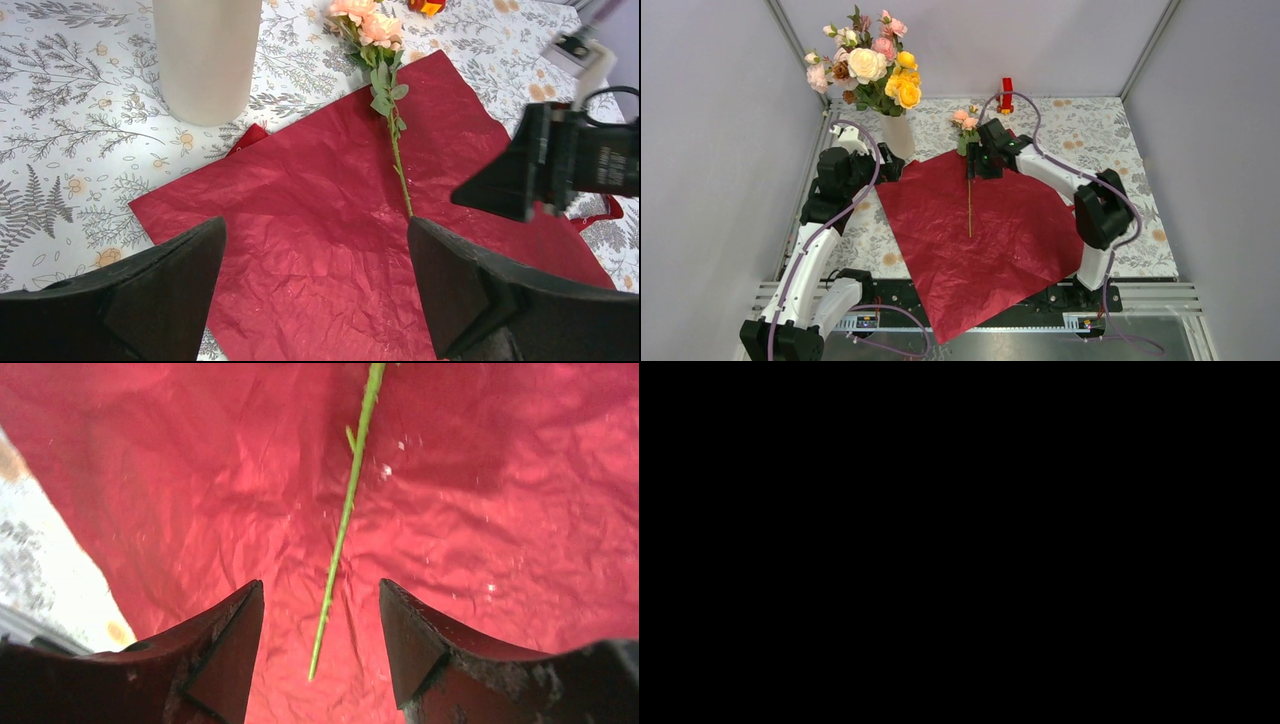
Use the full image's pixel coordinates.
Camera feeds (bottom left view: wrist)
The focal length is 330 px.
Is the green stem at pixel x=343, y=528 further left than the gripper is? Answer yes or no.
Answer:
no
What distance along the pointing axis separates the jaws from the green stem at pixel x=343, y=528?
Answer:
about 7.3cm
